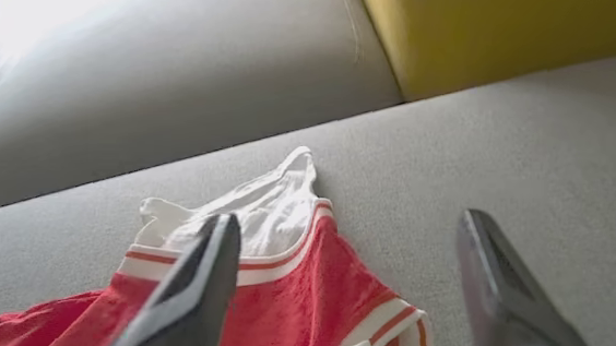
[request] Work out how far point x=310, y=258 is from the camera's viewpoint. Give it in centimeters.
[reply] 31.1 centimeters.
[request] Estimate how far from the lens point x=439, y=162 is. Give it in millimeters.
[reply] 384 millimeters.
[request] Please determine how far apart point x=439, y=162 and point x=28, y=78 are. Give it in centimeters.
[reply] 62.0 centimeters.
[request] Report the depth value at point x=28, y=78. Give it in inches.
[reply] 29.9 inches.
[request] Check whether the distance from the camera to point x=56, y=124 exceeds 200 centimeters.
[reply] No.
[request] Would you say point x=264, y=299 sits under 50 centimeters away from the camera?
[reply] Yes.
